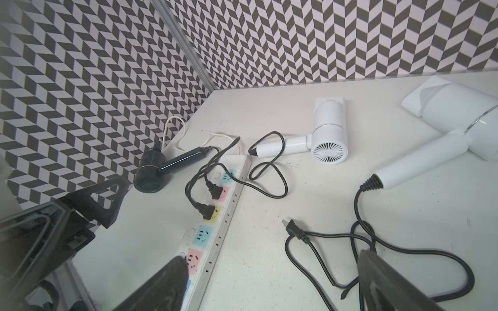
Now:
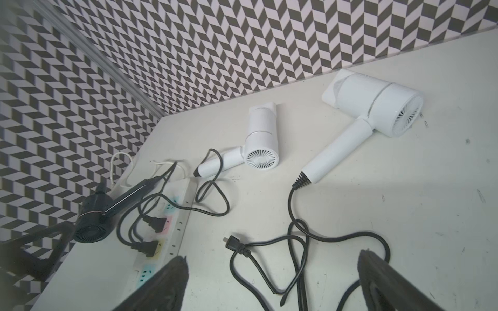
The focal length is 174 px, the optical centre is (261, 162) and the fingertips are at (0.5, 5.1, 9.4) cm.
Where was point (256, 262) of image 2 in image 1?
[316, 251]
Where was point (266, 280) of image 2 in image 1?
[325, 271]
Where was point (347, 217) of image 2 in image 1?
[421, 232]
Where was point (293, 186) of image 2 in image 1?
[361, 187]
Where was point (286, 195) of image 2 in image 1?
[353, 194]
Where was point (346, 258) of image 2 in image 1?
[416, 272]
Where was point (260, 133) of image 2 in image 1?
[334, 126]
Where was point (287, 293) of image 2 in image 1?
[348, 289]
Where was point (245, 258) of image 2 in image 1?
[304, 244]
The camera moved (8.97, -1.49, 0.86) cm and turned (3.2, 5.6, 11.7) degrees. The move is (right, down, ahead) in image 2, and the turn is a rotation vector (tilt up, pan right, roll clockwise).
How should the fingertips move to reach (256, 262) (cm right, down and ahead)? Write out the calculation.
Match in image 1: (316, 251)
Lens distortion: small
Corrected for the turn = (316, 251) rotated by (-3.2, -5.6, -11.7) degrees = (317, 249)
Shift in x = 317 - 256 = 61 px
Pixels from centre = 317 - 261 = 56 px
Depth = (focal length * move right - pixels from centre * move ahead) / shift = (174 * 8.97 - 56 * 0.86) / 61 = (1560.78 - 48.16) / 61 = 1512.62 / 61 = 24.8 cm
Right of the camera: about -0.7 cm
Down from the camera: about 13.4 cm
From the fingertips = (right, down, depth) - fingertips = (-0.7, 13.4, 24.8) - (0.5, 5.1, 9.4) = (-1.2, 8.3, 15.4) cm
Between the fingers? no
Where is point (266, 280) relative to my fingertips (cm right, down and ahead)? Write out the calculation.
Match in image 1: (325, 271)
Lens distortion: small
Corrected for the turn = (325, 271) rotated by (-3.2, -5.6, -11.7) degrees = (330, 267)
Shift in x = 330 - 266 = 64 px
Pixels from centre = 330 - 261 = 69 px
Depth = (focal length * move right - pixels from centre * move ahead) / shift = (174 * 8.97 - 69 * 0.86) / 64 = (1560.78 - 59.34) / 64 = 1501.44 / 64 = 23.5 cm
Right of the camera: about 0.6 cm
Down from the camera: about 15.0 cm
From the fingertips = (right, down, depth) - fingertips = (0.6, 15.0, 23.5) - (0.5, 5.1, 9.4) = (0.1, 9.9, 14.1) cm
Between the fingers? no
